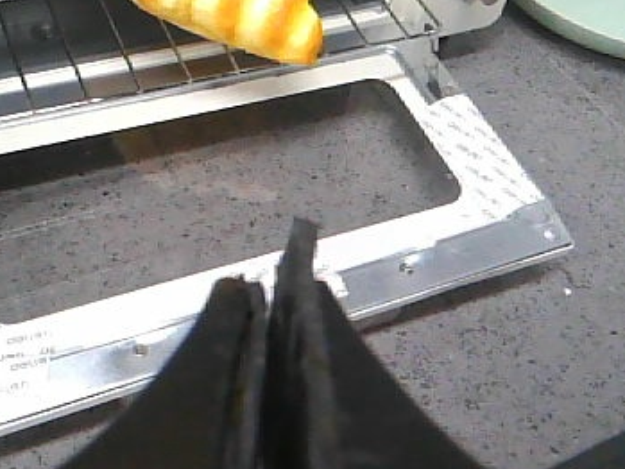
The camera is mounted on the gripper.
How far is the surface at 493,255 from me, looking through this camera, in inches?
16 in
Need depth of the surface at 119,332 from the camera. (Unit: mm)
343 mm
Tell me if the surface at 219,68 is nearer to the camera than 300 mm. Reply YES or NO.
NO
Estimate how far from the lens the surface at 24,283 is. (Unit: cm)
39 cm
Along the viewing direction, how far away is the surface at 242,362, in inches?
4 in
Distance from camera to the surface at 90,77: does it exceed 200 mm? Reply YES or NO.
YES
